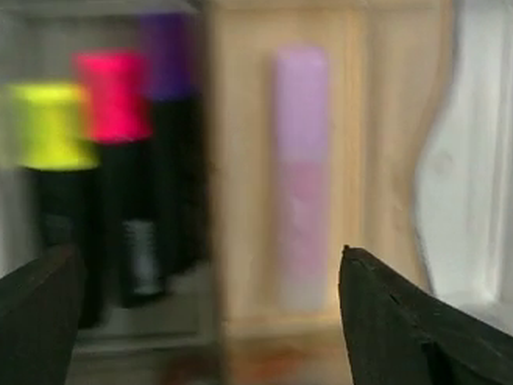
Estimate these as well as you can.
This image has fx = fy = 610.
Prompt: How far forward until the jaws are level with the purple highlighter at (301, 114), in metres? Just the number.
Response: 0.10

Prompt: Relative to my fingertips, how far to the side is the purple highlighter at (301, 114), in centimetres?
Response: 4 to the right

